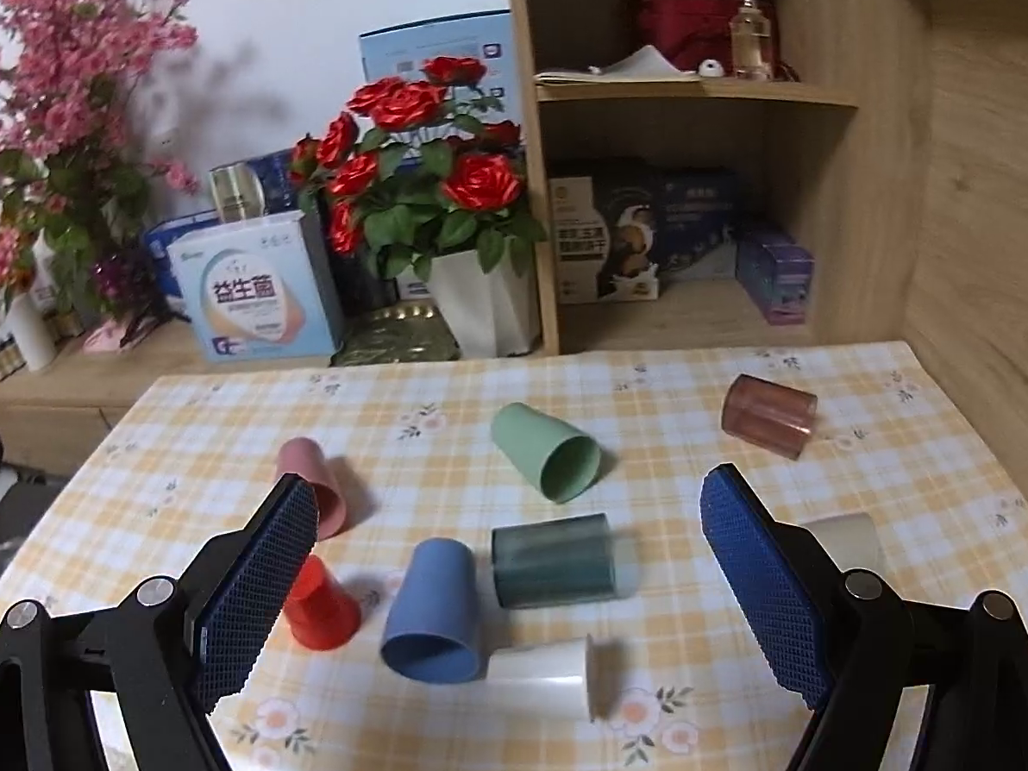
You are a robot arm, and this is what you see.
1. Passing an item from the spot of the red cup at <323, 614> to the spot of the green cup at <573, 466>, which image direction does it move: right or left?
Right
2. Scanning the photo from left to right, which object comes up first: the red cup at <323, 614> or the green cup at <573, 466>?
The red cup
